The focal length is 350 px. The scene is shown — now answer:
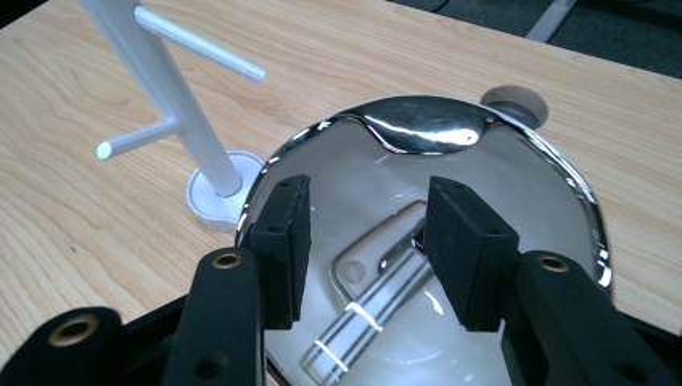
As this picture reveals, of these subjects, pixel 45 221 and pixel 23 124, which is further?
pixel 23 124

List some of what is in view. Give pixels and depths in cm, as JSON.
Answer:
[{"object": "small dark disc", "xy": [515, 103], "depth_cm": 27.2}, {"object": "shiny metal bowl", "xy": [433, 119], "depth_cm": 11.8}, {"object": "white peg stand", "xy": [172, 105], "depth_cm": 16.9}]

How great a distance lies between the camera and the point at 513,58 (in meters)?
0.298

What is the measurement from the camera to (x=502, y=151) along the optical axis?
0.138m

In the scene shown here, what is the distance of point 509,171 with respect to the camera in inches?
5.59

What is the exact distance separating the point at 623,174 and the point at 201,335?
0.277m

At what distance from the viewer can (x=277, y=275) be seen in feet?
0.250

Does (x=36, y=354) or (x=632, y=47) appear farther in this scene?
(x=632, y=47)

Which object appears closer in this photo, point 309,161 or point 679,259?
point 309,161

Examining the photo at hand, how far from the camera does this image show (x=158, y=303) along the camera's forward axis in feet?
0.715

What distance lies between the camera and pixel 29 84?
1.151 ft

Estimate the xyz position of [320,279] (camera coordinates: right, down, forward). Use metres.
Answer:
(-0.010, 0.043, 0.173)

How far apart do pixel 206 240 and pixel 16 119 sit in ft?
0.823

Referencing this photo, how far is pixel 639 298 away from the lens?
0.625 feet

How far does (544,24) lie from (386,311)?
1486 millimetres

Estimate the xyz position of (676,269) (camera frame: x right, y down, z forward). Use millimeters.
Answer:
(190, 43, 197)

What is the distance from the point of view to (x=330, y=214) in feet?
0.576

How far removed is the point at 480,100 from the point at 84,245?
1.030 ft
